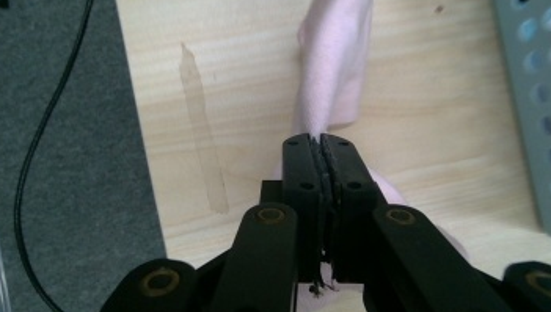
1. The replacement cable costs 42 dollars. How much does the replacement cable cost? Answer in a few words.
42 dollars
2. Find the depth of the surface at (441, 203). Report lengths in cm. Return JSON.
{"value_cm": 17.7}
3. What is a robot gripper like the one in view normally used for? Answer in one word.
Grasping
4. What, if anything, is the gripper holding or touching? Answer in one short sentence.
The gripper is holding a piece of pale pink fabric.
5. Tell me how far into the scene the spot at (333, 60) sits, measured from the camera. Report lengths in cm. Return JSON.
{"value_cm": 14.6}
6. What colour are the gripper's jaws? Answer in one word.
Black
